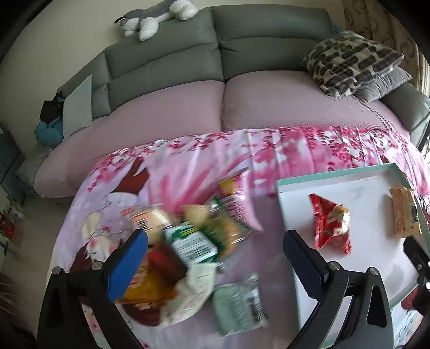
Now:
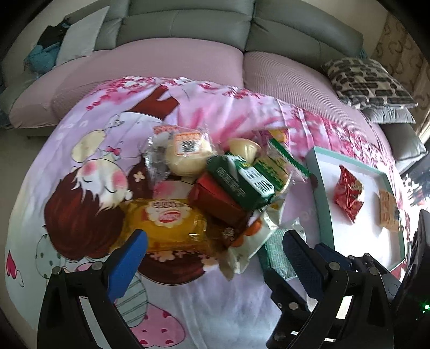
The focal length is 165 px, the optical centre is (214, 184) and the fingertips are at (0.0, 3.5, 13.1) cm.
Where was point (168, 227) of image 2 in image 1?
[132, 288]
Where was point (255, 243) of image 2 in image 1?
[175, 305]
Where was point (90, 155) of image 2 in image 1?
[92, 233]
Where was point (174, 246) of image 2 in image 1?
[138, 301]
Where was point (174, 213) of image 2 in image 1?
[136, 278]
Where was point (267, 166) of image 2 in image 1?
[210, 228]
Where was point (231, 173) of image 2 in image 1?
[169, 245]
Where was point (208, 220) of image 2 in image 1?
[160, 283]
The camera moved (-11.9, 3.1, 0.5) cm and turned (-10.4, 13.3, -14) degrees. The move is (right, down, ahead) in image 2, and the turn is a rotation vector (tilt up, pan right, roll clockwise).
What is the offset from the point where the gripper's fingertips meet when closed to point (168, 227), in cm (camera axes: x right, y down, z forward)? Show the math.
In image 1: (132, 288)
Lens distortion: too large to triangulate
Estimated depth ≈ 13.8 cm
Right of the camera ≈ -4.0 cm
Down from the camera ≈ 3.8 cm
Offset = (right, down, depth) − fingertips = (-4.0, 3.8, 13.8) − (0.0, 3.5, 13.1) = (-4.0, 0.3, 0.7) cm
Is that point where the fingertips would close? maybe
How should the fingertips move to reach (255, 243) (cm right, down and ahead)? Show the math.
In image 1: (175, 305)
Lens distortion: too large to triangulate
Estimated depth ≈ 11.8 cm
Right of the camera ≈ 3.2 cm
Down from the camera ≈ 4.5 cm
Offset = (right, down, depth) − fingertips = (3.2, 4.5, 11.8) − (0.0, 3.5, 13.1) = (3.2, 1.0, -1.3) cm
Is that point where the fingertips would close? maybe
